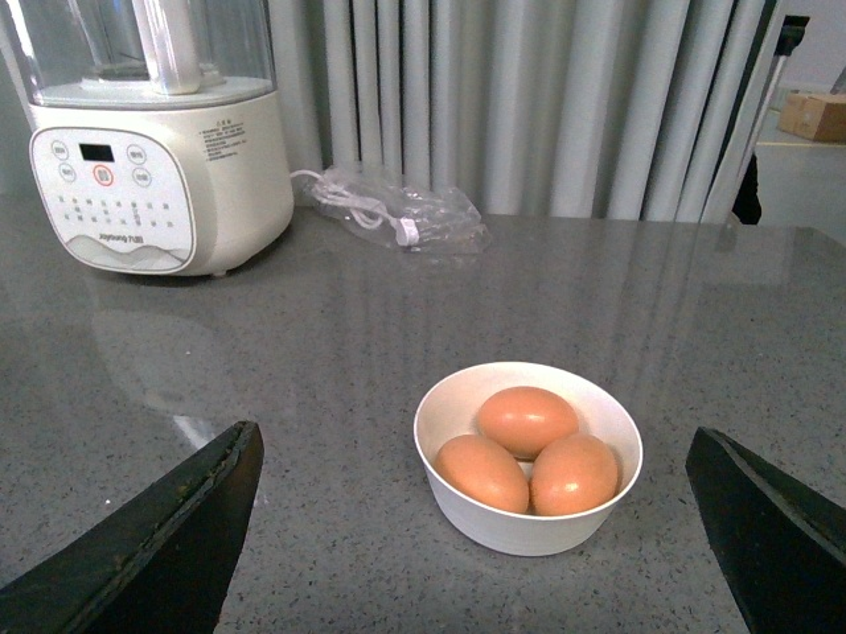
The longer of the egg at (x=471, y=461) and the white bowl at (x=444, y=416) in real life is the white bowl.
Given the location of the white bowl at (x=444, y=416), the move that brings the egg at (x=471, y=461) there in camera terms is 0.012 m left, 0.015 m up and 0.044 m forward.
